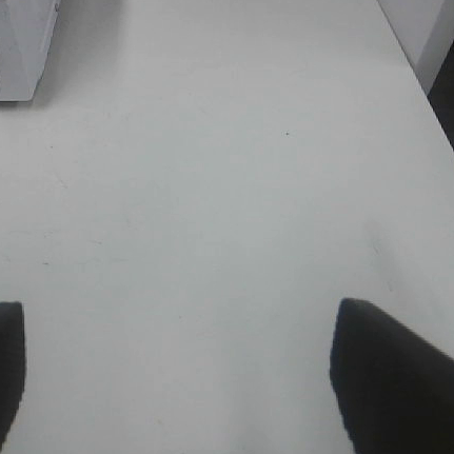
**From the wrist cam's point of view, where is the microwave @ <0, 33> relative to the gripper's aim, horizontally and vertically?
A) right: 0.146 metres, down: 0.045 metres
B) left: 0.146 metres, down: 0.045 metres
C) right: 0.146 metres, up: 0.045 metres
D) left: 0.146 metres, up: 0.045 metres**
D

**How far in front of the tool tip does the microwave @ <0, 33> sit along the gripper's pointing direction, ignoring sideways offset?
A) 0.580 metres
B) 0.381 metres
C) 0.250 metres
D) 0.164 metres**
B

